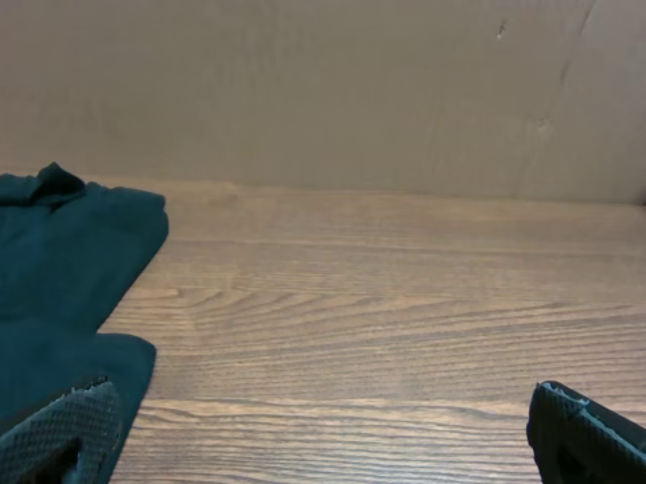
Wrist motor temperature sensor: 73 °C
<question>Answer this for the image: point <158, 417> closer to the camera than point <486, 234>?</question>
<answer>yes</answer>
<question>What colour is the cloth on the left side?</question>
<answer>Dark teal</answer>
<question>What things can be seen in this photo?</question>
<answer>A dark cloth, a wood-grain surface, a plain brownish wall or panel, and two gripper fingers are in view.</answer>
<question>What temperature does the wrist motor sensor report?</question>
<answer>The wrist motor sensor reports 73 °C.</answer>
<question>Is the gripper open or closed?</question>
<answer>Open</answer>
<question>what is distance of the plain brown wall at <295, 81> to the camera</question>
<answer>53.2 cm</answer>
